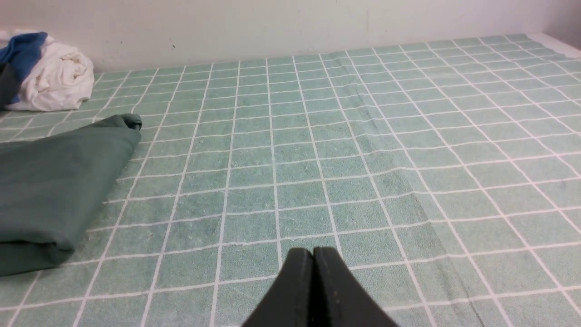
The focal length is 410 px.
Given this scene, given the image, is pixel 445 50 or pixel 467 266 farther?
pixel 445 50

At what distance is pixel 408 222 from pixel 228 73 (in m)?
0.444

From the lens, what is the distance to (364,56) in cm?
71.3

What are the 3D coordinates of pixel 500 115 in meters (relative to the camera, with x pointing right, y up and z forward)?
(0.245, 0.068, 0.503)

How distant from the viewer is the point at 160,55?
0.728 m

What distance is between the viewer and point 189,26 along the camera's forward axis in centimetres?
70.2

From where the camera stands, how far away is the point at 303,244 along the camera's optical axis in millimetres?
338

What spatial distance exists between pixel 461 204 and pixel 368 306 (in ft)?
1.029

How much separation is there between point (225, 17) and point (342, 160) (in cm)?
39.6

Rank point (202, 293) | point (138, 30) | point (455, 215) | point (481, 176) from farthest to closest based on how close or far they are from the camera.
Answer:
point (138, 30) > point (481, 176) > point (455, 215) > point (202, 293)

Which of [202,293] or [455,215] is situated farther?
[455,215]

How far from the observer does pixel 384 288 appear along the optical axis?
0.295 m

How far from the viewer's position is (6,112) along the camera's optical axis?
604mm

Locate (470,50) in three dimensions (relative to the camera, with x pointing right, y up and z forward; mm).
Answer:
(290, 205, 702)

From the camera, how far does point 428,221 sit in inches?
13.82

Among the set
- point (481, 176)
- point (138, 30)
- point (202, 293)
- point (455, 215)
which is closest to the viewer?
point (202, 293)

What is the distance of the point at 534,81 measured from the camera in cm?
57.9

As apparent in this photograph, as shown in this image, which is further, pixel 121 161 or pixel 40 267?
pixel 121 161

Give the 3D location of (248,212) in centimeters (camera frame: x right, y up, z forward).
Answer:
(-4.6, -3.8, 37.6)

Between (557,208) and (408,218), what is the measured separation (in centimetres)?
12.7

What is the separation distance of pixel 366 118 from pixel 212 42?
350 millimetres

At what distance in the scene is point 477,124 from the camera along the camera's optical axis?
486 millimetres

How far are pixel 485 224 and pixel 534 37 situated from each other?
1.817 feet
